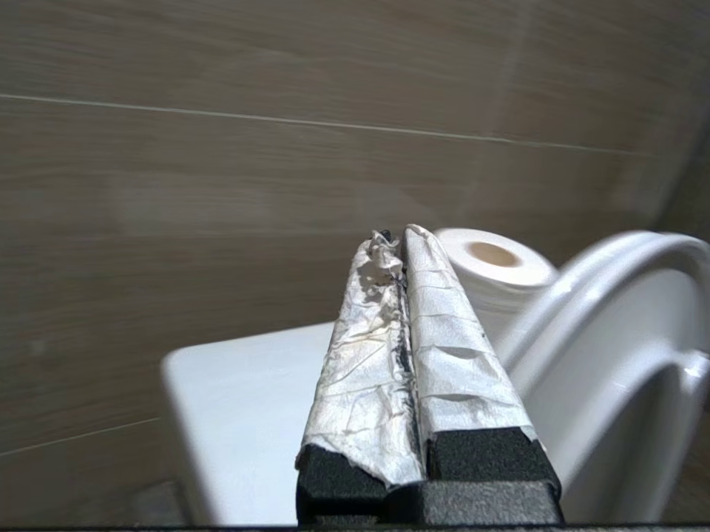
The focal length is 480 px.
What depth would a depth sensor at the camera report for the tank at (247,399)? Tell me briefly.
31.0 cm from the camera.
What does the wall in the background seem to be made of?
Brownish tiles with pale grout lines
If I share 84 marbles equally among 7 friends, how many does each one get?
Each friend gets 12 marbles.
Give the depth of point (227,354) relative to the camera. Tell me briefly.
Approximately 34.6 cm.
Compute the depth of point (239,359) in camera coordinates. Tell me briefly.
Roughly 34.2 cm from the viewpoint.
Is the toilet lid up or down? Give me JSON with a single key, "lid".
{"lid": "up"}
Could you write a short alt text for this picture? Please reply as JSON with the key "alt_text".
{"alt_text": "A gripper with two tape-wrapped fingers in a bathroom, in front of a toilet and a roll of paper by a tiled wall"}
